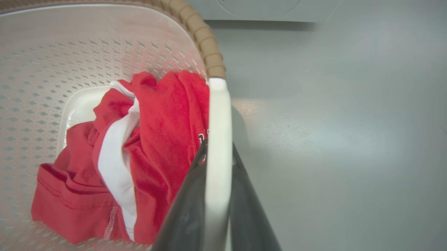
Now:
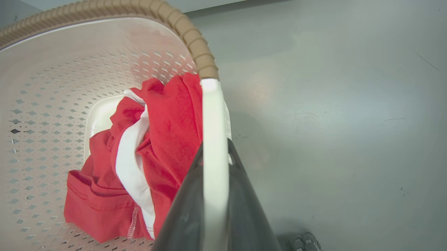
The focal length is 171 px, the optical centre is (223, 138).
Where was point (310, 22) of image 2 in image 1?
[319, 16]
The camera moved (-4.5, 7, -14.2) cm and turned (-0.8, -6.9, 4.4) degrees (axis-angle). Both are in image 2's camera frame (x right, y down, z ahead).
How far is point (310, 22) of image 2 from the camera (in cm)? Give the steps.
In image 1: (319, 16)
Lens distortion: small
With the camera's turn undone = (319, 16) rotated by (0.8, 6.9, -4.4) degrees = (338, -6)
Shift in x = 338 − 310 = 28 px
Pixels from centre = 338 − 223 = 115 px
Depth = (focal length × move right − pixels from centre × move ahead) / shift = (171 × (-4.5) − 115 × (-14.2)) / 28 = (-769.5 − (-1633)) / 28 = 863.5 / 28 = 30.8 cm
